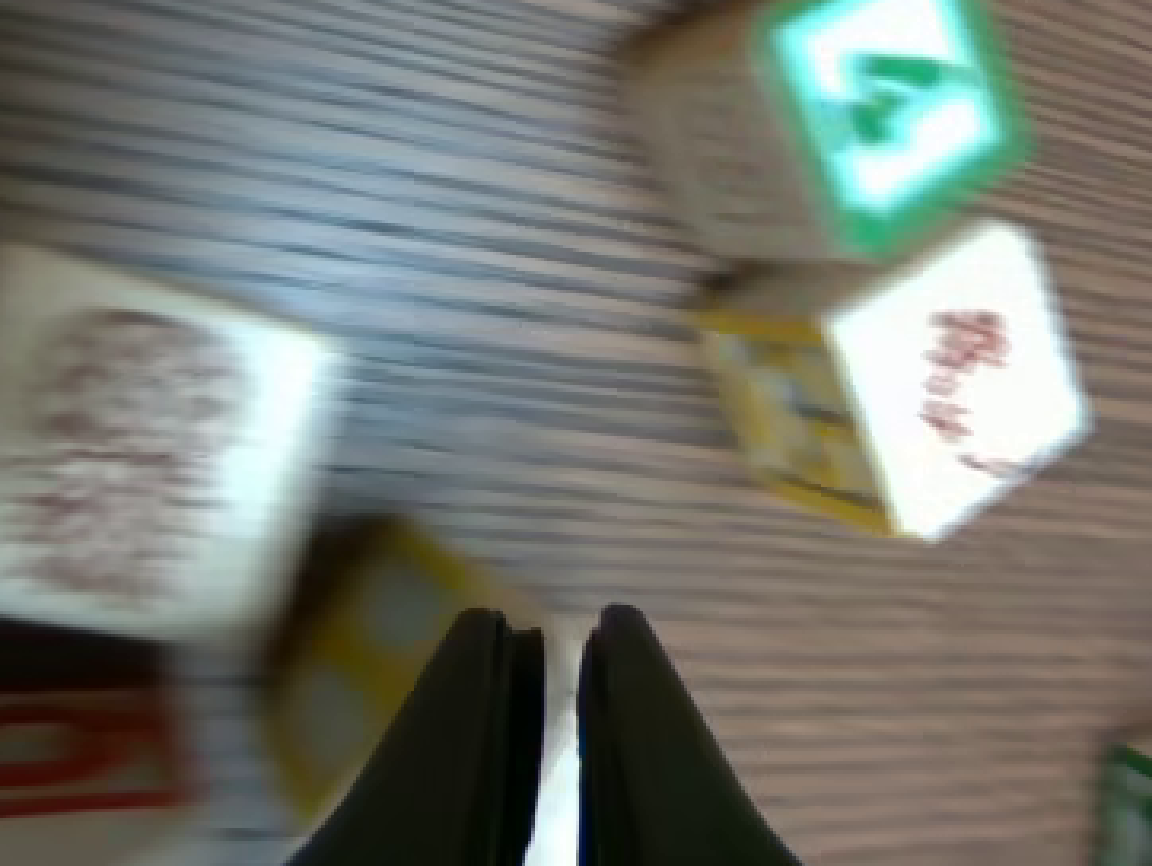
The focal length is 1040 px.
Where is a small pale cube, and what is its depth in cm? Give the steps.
Pixel: (902, 380)
Opposite edges: (743, 439), (1066, 341)
Size in pixels = √((1066 − 743)² + (439 − 341)²) = 338 px
Real size ≈ 4.3 cm
Depth = focal length × real size ÷ size in pixels = 1040 × 4.3 ÷ 338 = 13.2 cm
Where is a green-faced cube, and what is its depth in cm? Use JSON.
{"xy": [822, 100], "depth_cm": 11.3}
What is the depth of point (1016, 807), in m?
0.174
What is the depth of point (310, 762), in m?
0.107
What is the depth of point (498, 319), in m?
0.133
